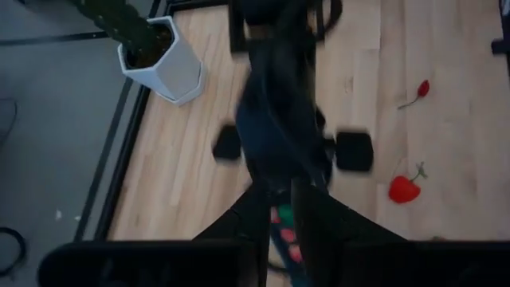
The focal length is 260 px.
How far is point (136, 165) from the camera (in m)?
0.59
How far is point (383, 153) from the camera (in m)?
0.45
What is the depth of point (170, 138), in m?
0.59
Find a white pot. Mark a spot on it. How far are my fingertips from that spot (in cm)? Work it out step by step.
Where the fingertips would meet: pixel (280, 191), depth ~ 11.0 cm
White pot: pixel (174, 78), depth ~ 52.6 cm
Forward = object depth - fingertip depth = 52.6 - 11.0 = 41.6 cm
Right of the fingertips ~ -17.9 cm
Down from the fingertips ~ -15.7 cm
Distance = sqrt(forward**2 + right**2 + down**2) = sqrt(41.6**2 + (-17.9)**2 + (-15.7)**2) = 47.9 cm
